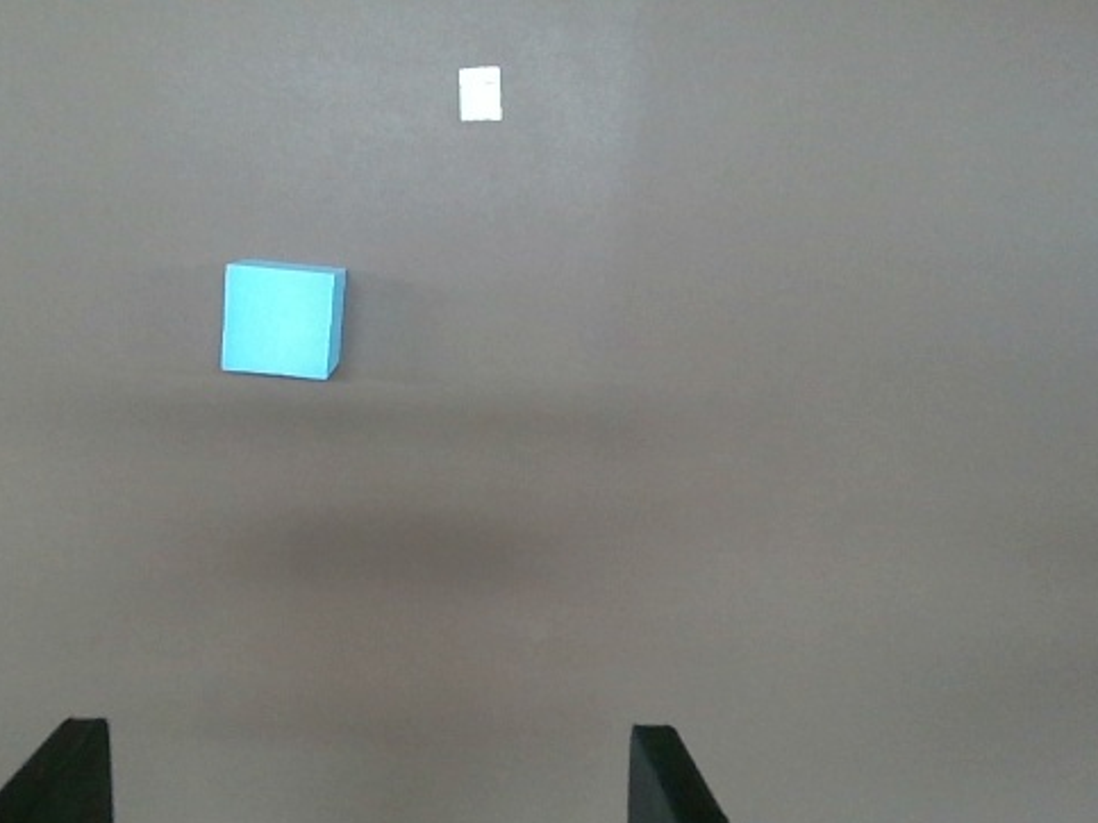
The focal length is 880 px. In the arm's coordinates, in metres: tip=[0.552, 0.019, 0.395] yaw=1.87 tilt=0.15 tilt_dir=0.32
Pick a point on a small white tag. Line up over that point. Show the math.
Small white tag: at (480, 85)
Spot straight below the gripper: (411, 358)
Offset right in the picture ≈ 0.045 m
Offset up in the picture ≈ 0.163 m
Picture right, in the arm's axes = (cos(yaw), sin(yaw)) = (cos(1.87), sin(1.87)) = (-0.295, 0.956)
Picture up, in the arm's axes = (-sin(yaw), cos(yaw)) = (-0.956, -0.295)
Move = offset right × picture right + offset up × picture up = 0.045 × (-0.295, 0.956) + 0.163 × (-0.956, -0.295) = (-0.169, -0.005) m
Target = tip + move = (0.552, 0.019) + (-0.169, -0.005) = (0.383, 0.014) m
Distance to move = √((-0.169)² + (-0.005)²) = 0.169 m
Lined up before moving (within 0.02 m)? 0.169 ≥ 0.02, so no
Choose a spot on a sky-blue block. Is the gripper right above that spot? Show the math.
Sky-blue block: at (283, 308)
Spot straight below the gripper: (411, 358)
Offset right in the picture ≈ -0.068 m
Offset up in the picture ≈ 0.041 m
Picture right, in the arm's axes = (cos(yaw), sin(yaw)) = (cos(1.87), sin(1.87)) = (-0.295, 0.956)
Picture up, in the arm's axes = (-sin(yaw), cos(yaw)) = (-0.956, -0.295)
Move = offset right × picture right + offset up × picture up = -0.068 × (-0.295, 0.956) + 0.041 × (-0.956, -0.295) = (-0.019, -0.077) m
Target = tip + move = (0.552, 0.019) + (-0.019, -0.077) = (0.533, -0.058) m
Distance to move = √((-0.019)² + (-0.077)²) = 0.079 m
Lined up (within 0.02 m)? 0.079 ≥ 0.02, so no
